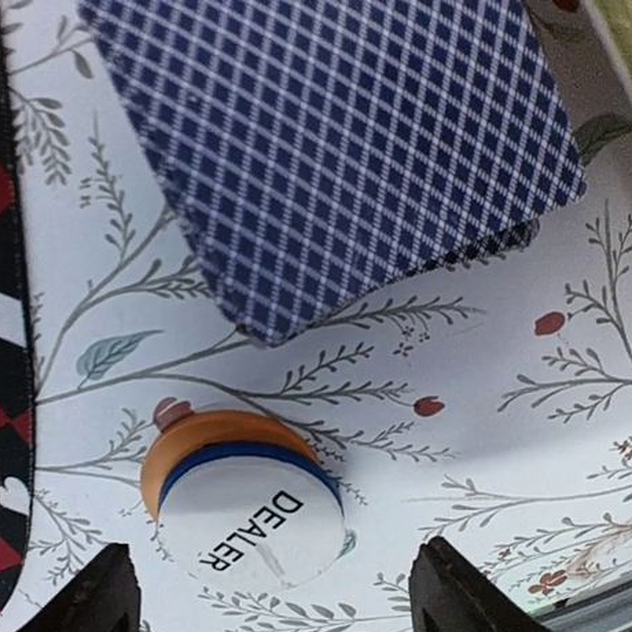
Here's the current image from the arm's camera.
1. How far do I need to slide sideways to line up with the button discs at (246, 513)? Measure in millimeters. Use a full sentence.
The off-center distance of the button discs at (246, 513) from the gripper centerline is 7 mm left.
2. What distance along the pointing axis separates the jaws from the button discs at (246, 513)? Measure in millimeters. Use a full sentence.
Only counting the approach direction, the button discs at (246, 513) is forward of the fingertip plane by 13 mm.
